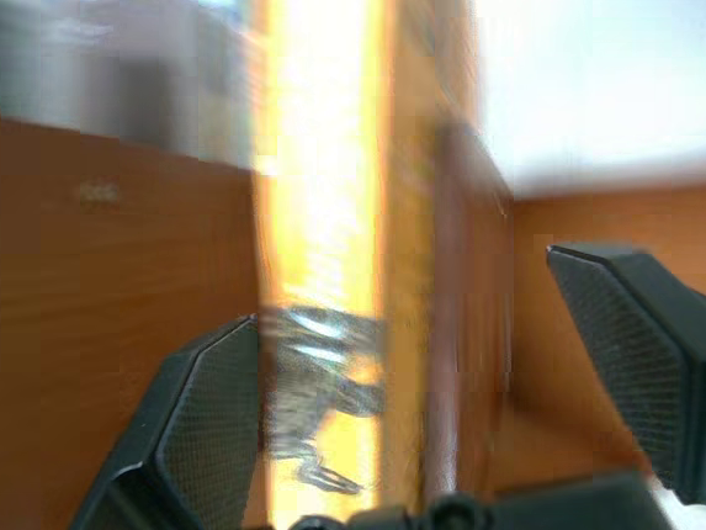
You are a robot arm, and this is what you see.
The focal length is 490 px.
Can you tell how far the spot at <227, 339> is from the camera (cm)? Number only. 9.1
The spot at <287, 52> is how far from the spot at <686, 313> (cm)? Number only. 8.5
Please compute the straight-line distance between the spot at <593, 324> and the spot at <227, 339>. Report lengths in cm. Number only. 6.8
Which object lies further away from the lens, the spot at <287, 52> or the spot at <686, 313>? spot at <287, 52>
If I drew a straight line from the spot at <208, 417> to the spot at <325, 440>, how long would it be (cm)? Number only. 3.0
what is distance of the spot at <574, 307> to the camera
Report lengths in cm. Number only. 9.6
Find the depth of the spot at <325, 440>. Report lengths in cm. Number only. 10.2
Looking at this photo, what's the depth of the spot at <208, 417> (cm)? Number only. 8.2
